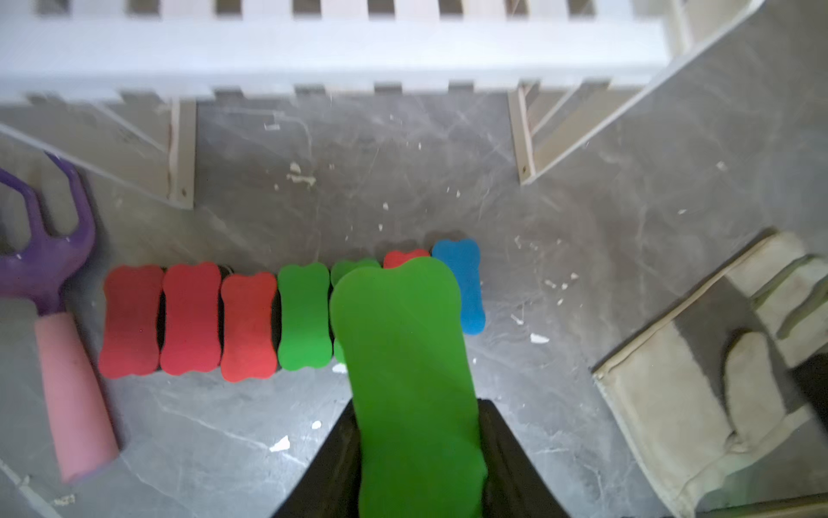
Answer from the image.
**Question:** I'm about to grab the red eraser at (248, 358). How wide is it? No need to be exact. Tell me briefly.
**Answer:** Around 32 mm, I'd say.

**Question:** how far away is the purple garden fork at (79, 436) from the camera in this shot
No need to be exact. Tell me briefly.
**Answer:** Estimated at 184 mm.

**Question:** How far from the red eraser at (248, 358) is the purple garden fork at (79, 436)? No need to be exact. Tell me briefly.
**Answer:** About 108 mm apart.

